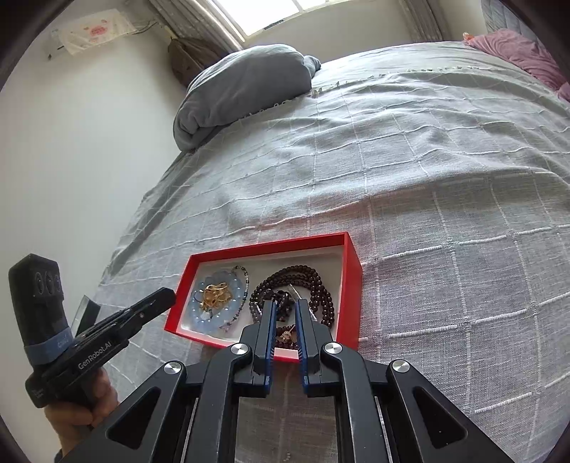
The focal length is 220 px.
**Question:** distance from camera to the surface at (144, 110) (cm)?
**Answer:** Maybe 125.0 cm.

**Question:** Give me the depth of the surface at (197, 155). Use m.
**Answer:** Depth: 0.641 m.

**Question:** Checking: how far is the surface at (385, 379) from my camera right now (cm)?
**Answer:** The camera is 6.4 cm from the surface at (385, 379).

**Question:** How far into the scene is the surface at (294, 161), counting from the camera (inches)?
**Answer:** Depth: 13.4 in.

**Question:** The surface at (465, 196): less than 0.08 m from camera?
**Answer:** nope

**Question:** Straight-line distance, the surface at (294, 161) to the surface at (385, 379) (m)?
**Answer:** That's roughly 0.338 m.

